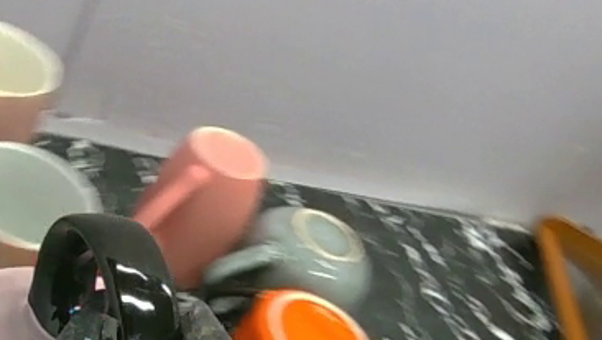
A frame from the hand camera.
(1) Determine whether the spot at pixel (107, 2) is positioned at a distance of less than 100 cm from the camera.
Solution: Yes.
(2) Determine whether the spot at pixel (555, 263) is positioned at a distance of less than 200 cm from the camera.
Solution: Yes.
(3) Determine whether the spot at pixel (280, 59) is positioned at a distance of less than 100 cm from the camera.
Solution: Yes.
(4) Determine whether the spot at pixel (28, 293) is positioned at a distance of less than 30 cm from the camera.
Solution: Yes.
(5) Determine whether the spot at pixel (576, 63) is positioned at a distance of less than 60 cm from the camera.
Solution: No.
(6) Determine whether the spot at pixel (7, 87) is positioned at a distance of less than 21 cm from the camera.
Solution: No.
